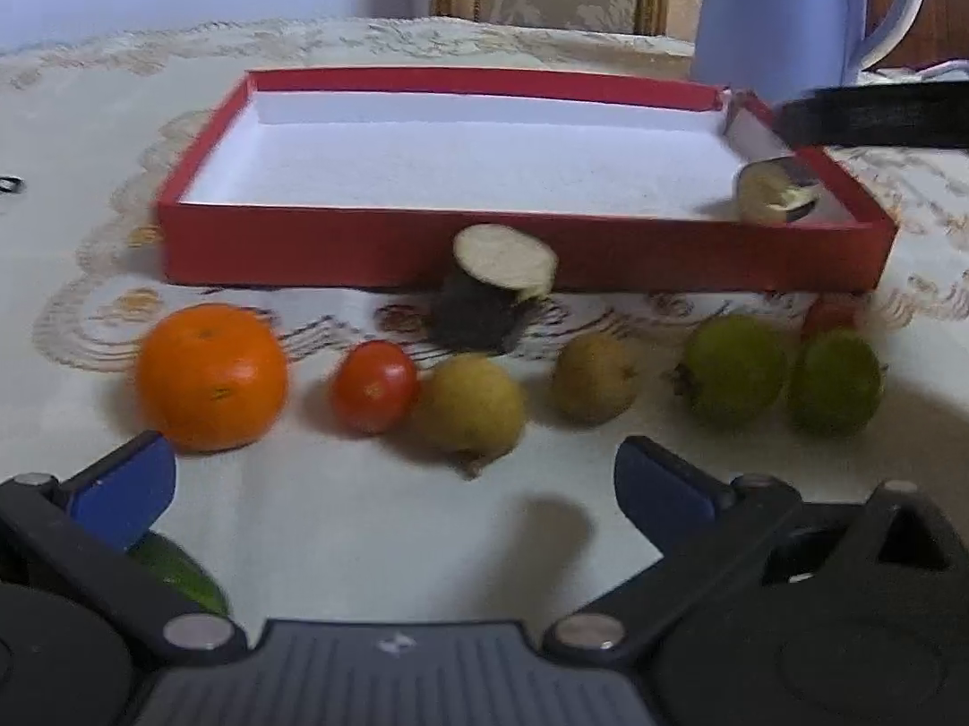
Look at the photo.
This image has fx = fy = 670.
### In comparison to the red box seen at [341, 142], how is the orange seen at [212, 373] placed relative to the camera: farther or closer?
closer

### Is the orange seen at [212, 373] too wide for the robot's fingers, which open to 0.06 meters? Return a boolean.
false

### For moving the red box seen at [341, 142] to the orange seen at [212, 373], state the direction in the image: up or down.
down

